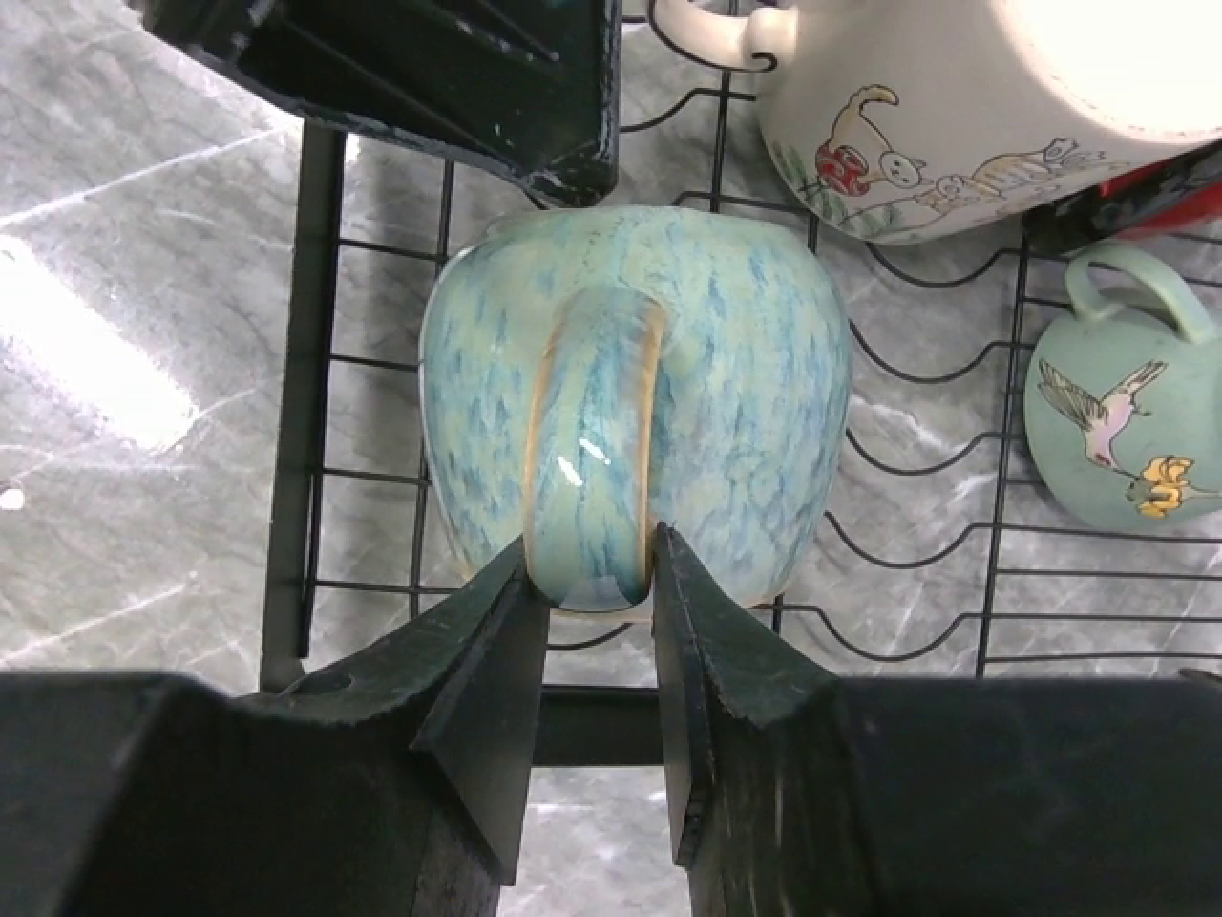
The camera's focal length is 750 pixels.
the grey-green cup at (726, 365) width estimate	3.7 inches
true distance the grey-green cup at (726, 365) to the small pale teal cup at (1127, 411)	7.4 inches
